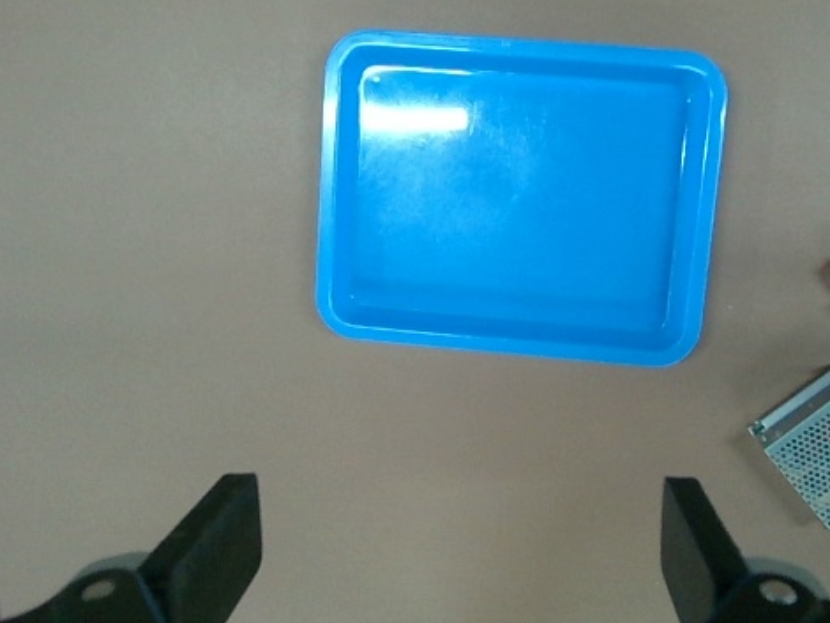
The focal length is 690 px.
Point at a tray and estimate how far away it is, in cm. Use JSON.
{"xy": [520, 187], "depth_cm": 60.1}
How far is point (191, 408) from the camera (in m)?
0.645
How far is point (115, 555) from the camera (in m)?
0.668
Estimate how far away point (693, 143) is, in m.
0.577
